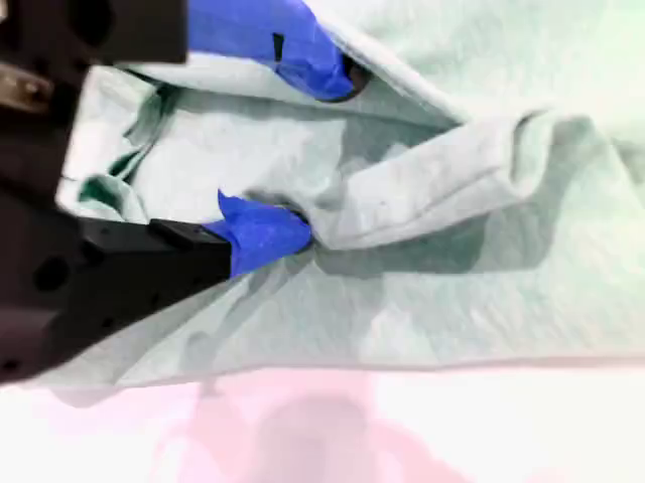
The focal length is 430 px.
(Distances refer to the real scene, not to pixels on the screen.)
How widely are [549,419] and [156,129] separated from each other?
0.17 meters

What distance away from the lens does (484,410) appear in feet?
0.36

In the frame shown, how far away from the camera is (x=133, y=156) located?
0.18 metres

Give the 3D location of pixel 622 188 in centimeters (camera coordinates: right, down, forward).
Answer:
(6.0, -1.1, 9.7)

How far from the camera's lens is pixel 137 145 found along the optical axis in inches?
6.91

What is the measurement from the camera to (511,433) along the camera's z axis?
0.10 metres

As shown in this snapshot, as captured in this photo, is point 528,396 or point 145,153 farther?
point 145,153

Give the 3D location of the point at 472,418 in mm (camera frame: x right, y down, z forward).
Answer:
(32, 51, 110)

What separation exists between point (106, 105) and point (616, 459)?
204 mm

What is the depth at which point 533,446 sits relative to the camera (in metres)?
0.10

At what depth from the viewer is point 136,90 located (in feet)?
0.56

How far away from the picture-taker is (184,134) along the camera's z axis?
0.16 m

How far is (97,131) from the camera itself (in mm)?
180

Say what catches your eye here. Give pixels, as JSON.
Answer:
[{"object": "cloth", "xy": [454, 171]}]

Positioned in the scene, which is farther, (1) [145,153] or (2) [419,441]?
(1) [145,153]
